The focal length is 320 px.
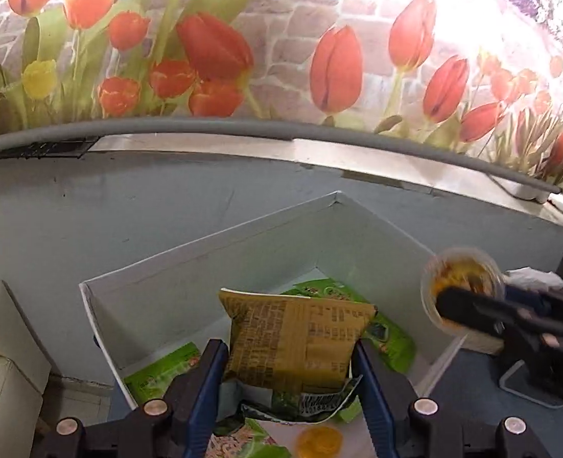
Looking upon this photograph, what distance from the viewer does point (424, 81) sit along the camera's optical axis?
0.319 metres

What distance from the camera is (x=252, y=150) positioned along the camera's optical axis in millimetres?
393

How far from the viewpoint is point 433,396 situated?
0.916ft

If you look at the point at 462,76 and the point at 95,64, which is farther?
the point at 462,76

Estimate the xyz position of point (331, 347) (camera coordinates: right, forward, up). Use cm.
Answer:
(1.8, 10.4, -4.2)

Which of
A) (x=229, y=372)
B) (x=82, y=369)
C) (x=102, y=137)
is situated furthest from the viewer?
(x=82, y=369)

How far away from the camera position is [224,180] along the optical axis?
1.289ft

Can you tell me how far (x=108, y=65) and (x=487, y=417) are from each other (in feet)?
1.860

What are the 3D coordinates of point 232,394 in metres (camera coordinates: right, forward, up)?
(-0.018, 0.099, -0.057)

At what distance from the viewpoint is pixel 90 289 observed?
19.2 cm

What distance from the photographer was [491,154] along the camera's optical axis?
0.396 metres

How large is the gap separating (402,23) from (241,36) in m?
0.172

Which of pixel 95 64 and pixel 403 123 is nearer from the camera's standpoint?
pixel 95 64

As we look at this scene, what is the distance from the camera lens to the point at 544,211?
49.4 cm

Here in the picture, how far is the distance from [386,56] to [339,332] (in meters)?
0.311

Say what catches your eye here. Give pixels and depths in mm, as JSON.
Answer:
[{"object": "open white box", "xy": [207, 243], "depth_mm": 255}, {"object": "yellow snack bag", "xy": [297, 339], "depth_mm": 106}, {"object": "yellow jelly cup", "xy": [320, 446], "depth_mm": 214}]

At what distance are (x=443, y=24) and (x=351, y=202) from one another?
0.814 ft

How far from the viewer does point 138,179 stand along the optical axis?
379 mm
